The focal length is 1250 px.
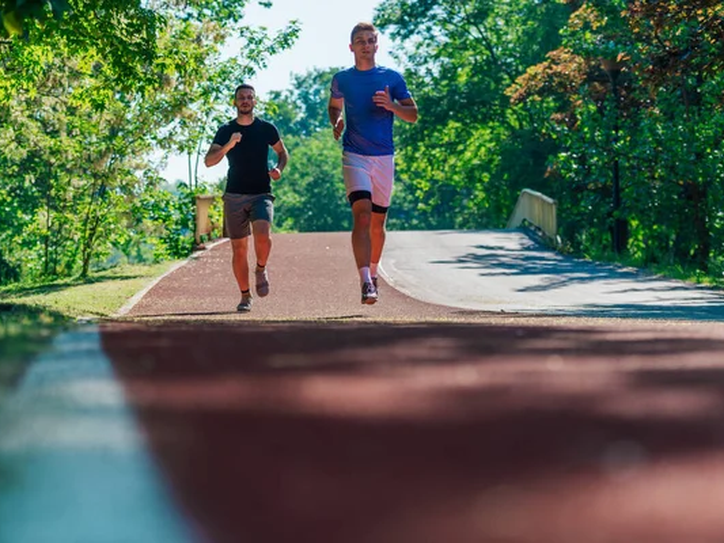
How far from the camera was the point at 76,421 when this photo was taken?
2.60 meters

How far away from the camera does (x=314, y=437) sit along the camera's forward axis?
96.6 inches

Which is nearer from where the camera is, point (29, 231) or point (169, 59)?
point (169, 59)

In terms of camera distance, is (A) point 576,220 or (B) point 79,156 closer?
(B) point 79,156

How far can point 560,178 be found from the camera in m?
39.2

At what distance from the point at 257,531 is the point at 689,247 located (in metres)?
32.5

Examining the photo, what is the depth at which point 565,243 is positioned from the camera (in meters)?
31.2

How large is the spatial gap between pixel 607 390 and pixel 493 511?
1.53 m

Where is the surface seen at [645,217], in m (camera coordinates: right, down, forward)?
(6.87, -1.30, 30.39)

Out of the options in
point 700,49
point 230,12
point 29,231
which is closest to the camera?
point 700,49

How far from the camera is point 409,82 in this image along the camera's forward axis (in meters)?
55.4

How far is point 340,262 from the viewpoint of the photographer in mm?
23092

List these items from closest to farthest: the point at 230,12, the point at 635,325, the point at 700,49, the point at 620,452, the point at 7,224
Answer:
the point at 620,452 → the point at 635,325 → the point at 700,49 → the point at 230,12 → the point at 7,224

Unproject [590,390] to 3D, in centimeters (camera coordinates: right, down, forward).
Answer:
(60, 31, 331)

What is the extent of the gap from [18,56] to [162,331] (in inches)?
584

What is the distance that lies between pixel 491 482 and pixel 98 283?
61.6 feet

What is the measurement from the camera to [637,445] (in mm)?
2374

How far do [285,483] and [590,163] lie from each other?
2906 cm

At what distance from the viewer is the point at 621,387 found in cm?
337

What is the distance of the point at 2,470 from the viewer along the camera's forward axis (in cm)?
215

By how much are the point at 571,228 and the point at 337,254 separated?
43.3 ft

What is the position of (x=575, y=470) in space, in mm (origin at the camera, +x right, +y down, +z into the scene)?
(364, 339, 2139)
